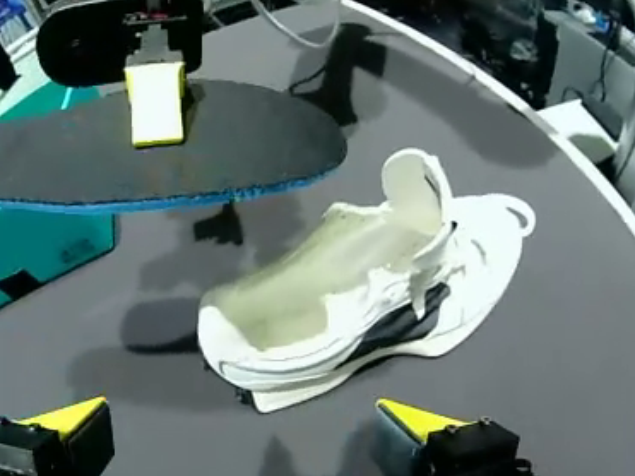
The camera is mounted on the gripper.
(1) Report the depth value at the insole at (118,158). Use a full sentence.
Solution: Looking through the camera, the insole at (118,158) is about 5.1 in away.
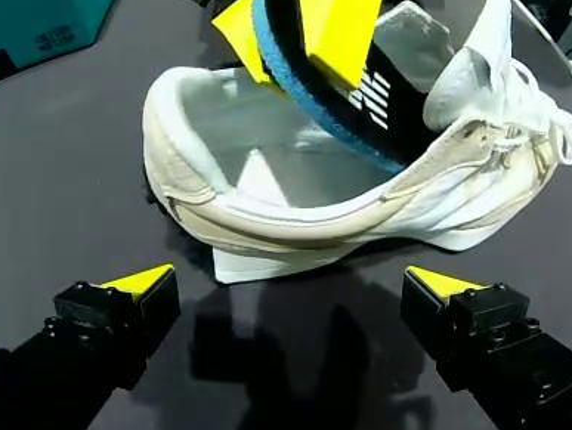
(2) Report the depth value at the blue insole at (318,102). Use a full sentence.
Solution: Looking through the camera, the blue insole at (318,102) is about 2.8 in away.
